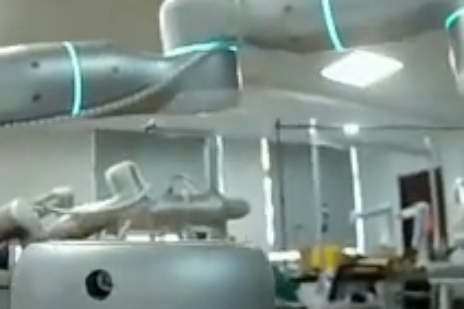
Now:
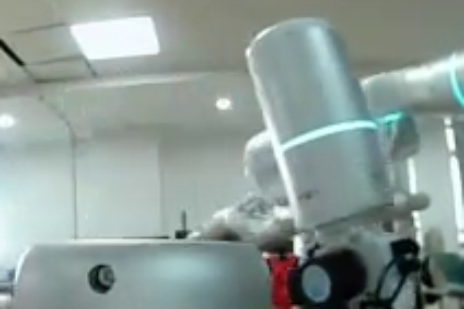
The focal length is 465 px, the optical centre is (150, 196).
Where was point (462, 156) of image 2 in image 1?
[279, 176]
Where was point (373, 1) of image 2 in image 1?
hidden
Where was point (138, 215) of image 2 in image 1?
out of view
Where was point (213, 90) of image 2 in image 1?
hidden
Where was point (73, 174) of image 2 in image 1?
out of view
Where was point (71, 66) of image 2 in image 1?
out of view
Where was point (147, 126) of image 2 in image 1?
out of view
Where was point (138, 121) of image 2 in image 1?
out of view
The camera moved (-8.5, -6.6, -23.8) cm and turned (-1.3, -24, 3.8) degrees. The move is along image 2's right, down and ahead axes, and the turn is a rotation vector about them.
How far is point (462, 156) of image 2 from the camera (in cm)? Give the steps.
Same point in image 1: (279, 176)
Lens distortion: too large to triangulate
Estimated depth ≈ 408.8 cm
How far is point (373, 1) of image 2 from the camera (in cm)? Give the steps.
Same point in image 1: hidden, so can't triangulate
Estimated depth ≈ 278.1 cm
